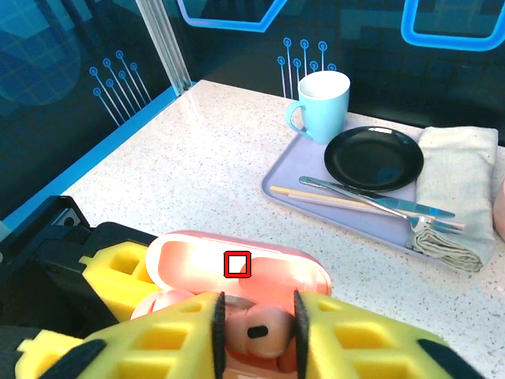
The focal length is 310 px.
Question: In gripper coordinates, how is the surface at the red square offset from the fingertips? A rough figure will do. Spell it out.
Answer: One centimetre left; one centimetre up; one centimetre forward.

